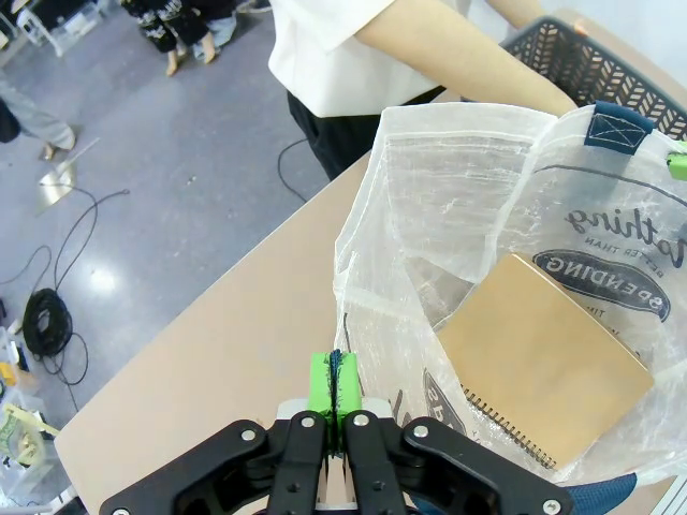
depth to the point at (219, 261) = 1.487 m
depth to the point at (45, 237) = 1.733 m
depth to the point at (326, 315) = 0.430 m
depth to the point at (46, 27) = 2.344 m
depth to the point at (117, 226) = 1.646 m
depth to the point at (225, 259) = 1.486 m
